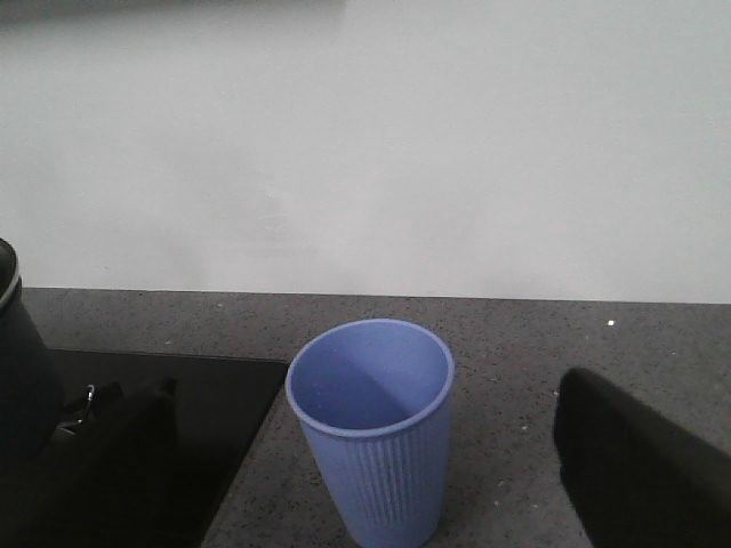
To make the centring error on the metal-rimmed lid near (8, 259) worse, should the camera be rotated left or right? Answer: right
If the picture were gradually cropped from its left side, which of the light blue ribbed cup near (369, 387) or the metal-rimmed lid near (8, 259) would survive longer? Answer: the light blue ribbed cup
